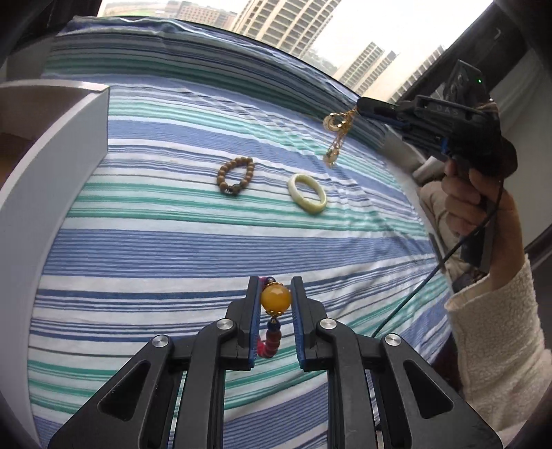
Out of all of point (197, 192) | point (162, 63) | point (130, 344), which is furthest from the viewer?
point (162, 63)

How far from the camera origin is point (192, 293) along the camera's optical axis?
19.1 cm

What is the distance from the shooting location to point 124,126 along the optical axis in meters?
0.242

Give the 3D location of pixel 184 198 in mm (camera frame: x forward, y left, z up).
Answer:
(240, 108, 36)

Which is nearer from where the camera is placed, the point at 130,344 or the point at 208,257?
the point at 130,344

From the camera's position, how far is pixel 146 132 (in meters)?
0.257

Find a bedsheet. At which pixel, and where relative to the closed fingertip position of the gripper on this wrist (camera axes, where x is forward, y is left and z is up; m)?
(172, 248), offset (0.073, 0.105, 0.014)

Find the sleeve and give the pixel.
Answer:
[496, 348]

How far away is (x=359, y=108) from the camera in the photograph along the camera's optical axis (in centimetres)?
18.8

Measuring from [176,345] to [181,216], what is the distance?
0.185 meters

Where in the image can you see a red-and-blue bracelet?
(276, 299)

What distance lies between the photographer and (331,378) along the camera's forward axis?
5.5cm

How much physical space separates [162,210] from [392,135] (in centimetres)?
94.7

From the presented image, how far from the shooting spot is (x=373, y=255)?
1.218 ft

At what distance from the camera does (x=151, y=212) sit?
0.684ft

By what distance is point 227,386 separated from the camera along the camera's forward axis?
0.156 m

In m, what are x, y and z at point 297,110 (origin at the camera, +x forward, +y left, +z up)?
(0.558, -0.069, 0.351)

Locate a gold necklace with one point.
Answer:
(339, 133)

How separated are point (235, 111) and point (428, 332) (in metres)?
0.656

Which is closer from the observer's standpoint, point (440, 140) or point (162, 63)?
point (440, 140)

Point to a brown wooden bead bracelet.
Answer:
(235, 175)

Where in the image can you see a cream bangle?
[307, 194]

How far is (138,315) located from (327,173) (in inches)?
16.65
